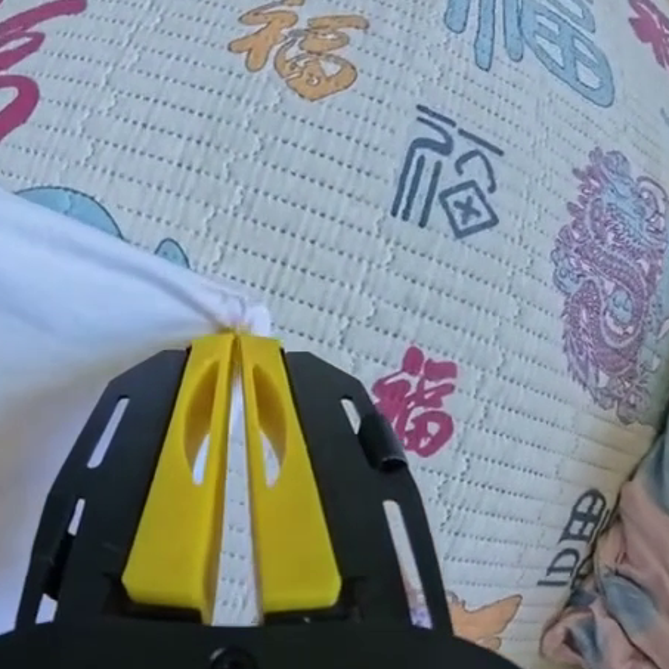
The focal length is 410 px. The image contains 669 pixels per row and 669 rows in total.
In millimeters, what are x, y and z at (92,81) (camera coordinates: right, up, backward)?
(-113, 128, -160)

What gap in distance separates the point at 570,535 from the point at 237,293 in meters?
0.254

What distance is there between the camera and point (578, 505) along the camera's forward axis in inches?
9.16

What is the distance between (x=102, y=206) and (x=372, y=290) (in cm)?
13.1

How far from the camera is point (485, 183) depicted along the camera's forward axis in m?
0.211

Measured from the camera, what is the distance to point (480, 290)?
208 mm

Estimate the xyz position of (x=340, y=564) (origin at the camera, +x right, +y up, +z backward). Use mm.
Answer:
(2, -37, -62)

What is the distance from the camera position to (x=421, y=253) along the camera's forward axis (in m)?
0.201

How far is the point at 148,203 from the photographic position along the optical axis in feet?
0.555

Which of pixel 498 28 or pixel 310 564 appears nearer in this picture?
pixel 310 564

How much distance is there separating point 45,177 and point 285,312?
132 millimetres

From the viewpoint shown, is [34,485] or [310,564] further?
[34,485]

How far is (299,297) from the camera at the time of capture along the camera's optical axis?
18.6 centimetres

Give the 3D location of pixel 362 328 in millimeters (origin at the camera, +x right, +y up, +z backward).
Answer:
(13, 3, -194)

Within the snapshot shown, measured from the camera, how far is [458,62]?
8.29 inches

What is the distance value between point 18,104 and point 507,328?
0.277 m

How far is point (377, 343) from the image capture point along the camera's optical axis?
195 millimetres

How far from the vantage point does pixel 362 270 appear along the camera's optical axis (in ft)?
0.635

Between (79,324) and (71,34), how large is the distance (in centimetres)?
15.8

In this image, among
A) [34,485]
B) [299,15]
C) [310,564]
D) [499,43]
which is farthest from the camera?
[499,43]

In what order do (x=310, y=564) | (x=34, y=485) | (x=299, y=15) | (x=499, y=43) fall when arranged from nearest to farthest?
(x=310, y=564) → (x=34, y=485) → (x=299, y=15) → (x=499, y=43)
